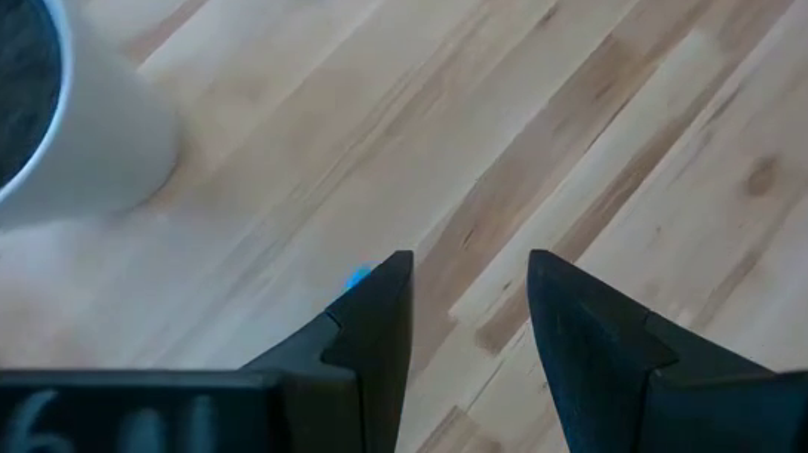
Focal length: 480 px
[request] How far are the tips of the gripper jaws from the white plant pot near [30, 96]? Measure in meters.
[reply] It measures 0.211 m.
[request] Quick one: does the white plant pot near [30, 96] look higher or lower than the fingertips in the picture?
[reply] In the picture, the white plant pot near [30, 96] appears higher than the fingertips.
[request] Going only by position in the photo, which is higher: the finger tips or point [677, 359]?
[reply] In the photo, the finger tips appear higher than point [677, 359].
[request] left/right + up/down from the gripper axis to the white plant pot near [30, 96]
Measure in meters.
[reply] Move 0.181 m to the left and 0.024 m up.
